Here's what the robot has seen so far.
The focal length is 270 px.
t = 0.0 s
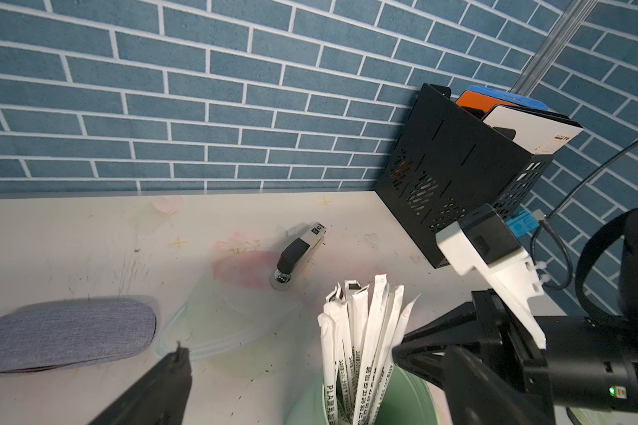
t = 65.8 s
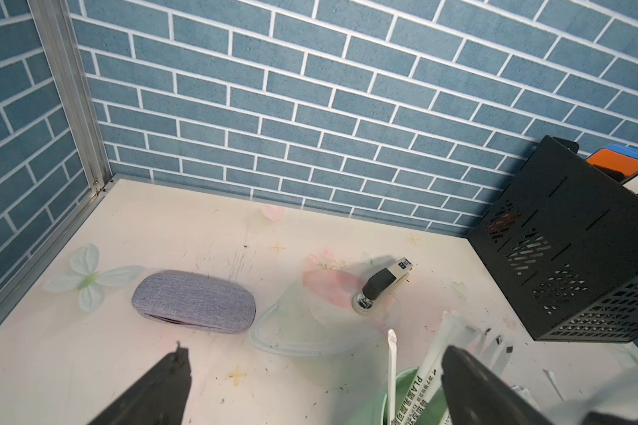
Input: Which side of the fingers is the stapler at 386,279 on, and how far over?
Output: 12.1 cm to the right.
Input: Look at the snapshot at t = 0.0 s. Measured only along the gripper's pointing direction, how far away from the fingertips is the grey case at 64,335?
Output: 13.9 cm.
